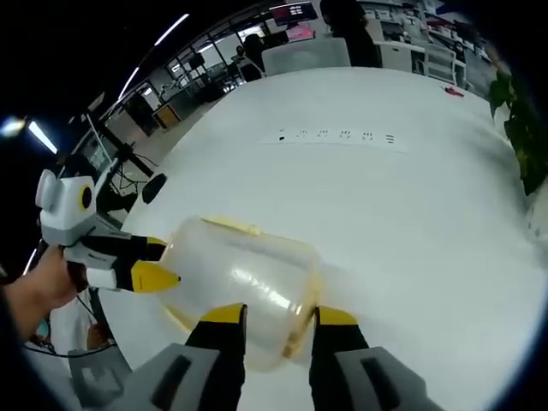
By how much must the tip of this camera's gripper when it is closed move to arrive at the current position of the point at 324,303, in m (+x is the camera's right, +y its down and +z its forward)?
(0.041, 0.036, 0.045)

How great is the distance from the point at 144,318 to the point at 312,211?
1.194 ft

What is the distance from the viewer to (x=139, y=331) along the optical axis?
0.229 metres

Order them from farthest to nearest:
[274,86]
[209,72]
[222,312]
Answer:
[209,72] → [274,86] → [222,312]

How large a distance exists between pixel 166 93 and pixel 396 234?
580.5 centimetres

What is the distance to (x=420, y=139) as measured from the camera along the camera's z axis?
0.228m

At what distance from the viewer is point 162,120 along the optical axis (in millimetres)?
3537

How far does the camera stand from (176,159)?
1.676 ft

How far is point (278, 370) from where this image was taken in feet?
0.480

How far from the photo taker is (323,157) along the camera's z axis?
0.282 meters

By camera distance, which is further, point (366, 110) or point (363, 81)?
point (363, 81)

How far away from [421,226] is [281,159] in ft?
0.825

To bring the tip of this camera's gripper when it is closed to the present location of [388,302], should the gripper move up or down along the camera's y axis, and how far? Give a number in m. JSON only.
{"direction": "down", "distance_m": 0.033}

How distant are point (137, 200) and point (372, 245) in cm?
68.1

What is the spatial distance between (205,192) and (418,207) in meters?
0.368

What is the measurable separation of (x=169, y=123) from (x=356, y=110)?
4948 millimetres

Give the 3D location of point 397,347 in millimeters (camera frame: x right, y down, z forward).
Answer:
(125, 132, 116)

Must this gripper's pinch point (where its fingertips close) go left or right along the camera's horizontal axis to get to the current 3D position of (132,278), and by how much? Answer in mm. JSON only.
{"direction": "left", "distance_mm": 142}

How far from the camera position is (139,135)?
415.0 cm

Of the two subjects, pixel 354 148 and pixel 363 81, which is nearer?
pixel 354 148

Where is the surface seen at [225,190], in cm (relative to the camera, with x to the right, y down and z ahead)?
(-9.2, -5.2, 32.3)

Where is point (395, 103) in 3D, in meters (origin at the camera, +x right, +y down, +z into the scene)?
(0.299, -0.288, 0.305)

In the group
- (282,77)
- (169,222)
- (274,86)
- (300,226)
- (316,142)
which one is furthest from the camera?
(282,77)

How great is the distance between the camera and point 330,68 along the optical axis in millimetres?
571

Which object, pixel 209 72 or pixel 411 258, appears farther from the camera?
pixel 209 72

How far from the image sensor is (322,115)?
1.165ft

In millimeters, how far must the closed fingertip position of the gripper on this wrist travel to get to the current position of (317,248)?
92
